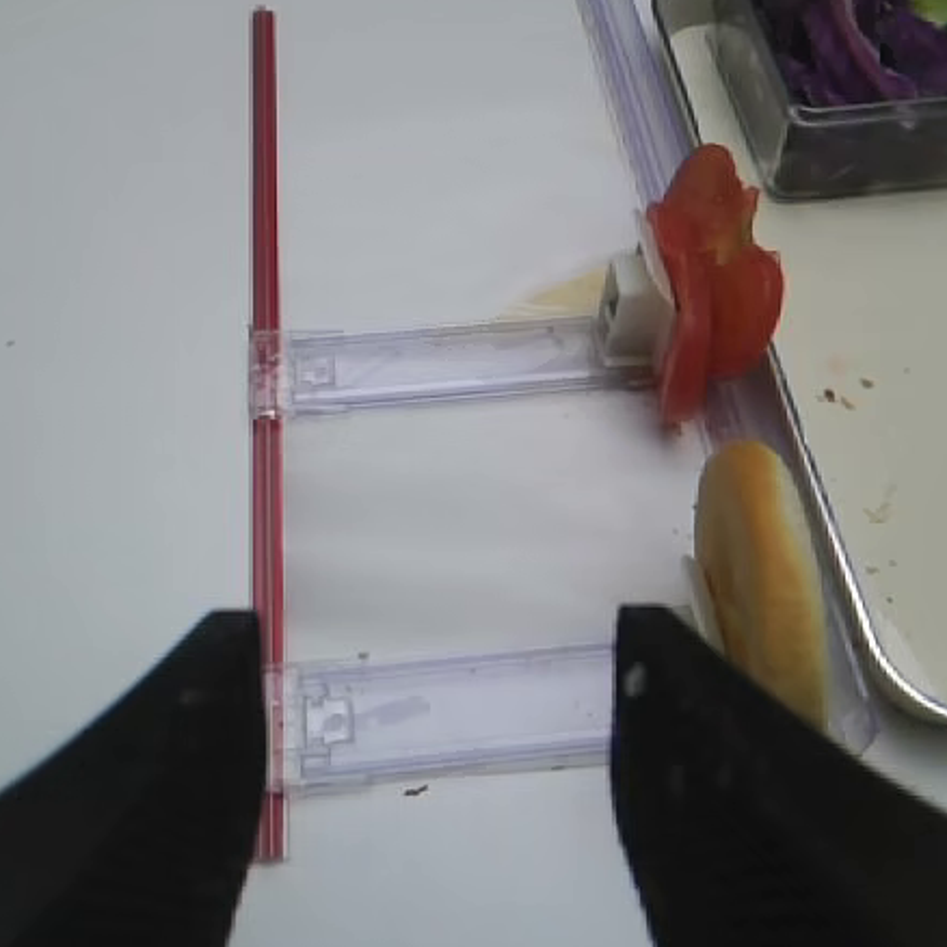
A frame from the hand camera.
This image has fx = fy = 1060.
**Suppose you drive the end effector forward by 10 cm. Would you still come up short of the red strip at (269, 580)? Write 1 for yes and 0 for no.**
1

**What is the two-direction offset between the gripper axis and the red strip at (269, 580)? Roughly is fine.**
The sideways and vertical offset from the gripper's axis to the red strip at (269, 580) is 0.05 m left and 0.11 m down.

